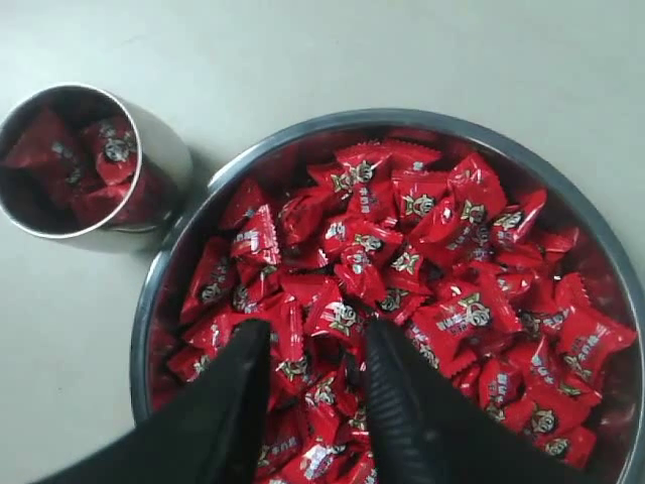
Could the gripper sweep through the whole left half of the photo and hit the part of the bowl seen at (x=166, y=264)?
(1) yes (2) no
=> 1
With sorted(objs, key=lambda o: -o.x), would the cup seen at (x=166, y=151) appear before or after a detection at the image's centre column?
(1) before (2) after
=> 2
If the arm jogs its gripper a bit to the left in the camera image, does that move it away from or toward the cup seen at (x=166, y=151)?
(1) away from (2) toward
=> 2
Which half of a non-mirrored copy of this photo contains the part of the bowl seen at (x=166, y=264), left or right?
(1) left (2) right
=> 1
